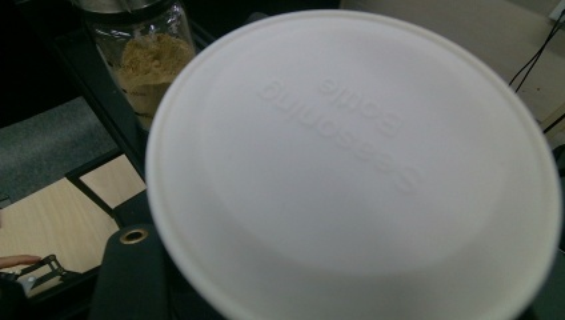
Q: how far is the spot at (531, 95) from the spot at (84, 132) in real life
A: 7.2 feet
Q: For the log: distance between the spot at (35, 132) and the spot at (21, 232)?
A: 3.9 feet
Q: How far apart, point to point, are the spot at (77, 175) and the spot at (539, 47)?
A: 5.9 feet
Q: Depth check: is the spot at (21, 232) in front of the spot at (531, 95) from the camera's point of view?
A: yes
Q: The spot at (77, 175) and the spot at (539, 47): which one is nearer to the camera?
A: the spot at (77, 175)
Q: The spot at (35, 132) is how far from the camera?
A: 4.5 feet
